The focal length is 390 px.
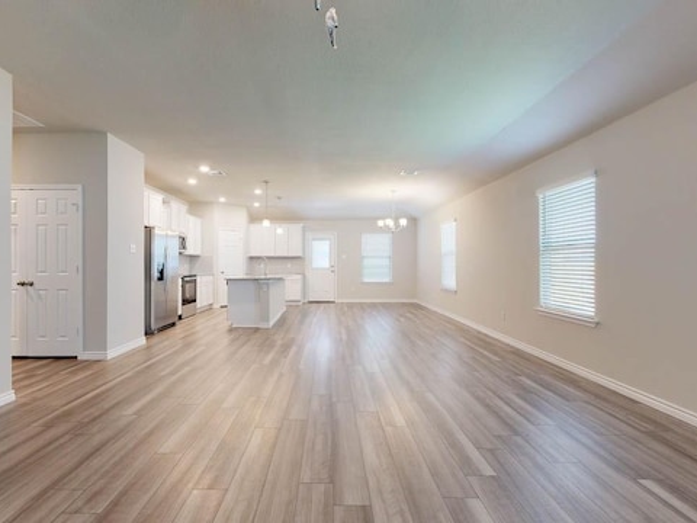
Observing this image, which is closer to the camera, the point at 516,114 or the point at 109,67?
the point at 109,67

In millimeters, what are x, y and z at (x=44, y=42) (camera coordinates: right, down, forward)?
(-2120, -1521, 2565)

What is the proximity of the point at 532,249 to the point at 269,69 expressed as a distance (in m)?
3.89

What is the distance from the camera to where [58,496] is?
179 cm

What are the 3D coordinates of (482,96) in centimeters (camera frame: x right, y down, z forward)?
(119, -147, 355)

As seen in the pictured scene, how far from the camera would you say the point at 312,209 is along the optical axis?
405 inches

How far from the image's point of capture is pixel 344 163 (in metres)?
5.72

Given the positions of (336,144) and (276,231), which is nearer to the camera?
(336,144)

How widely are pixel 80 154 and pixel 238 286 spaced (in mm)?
3277

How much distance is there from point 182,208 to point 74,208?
3556mm

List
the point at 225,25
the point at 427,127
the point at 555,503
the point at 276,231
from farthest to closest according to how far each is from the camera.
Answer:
the point at 276,231, the point at 427,127, the point at 225,25, the point at 555,503

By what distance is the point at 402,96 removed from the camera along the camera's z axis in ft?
11.5

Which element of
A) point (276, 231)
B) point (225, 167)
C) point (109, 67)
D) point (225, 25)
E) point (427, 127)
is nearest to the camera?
point (225, 25)

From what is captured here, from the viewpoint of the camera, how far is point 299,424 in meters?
2.70

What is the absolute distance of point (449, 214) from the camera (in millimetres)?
8513

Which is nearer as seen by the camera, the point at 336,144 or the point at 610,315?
the point at 610,315

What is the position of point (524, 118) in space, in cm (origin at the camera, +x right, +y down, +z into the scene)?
(173, -142, 397)

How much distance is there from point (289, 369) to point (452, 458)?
7.23ft

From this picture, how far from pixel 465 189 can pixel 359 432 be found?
5.51m

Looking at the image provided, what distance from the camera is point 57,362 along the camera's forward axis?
4285 millimetres

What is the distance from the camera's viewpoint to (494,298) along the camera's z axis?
6.28 metres

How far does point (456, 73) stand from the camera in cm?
313

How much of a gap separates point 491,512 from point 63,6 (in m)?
3.56
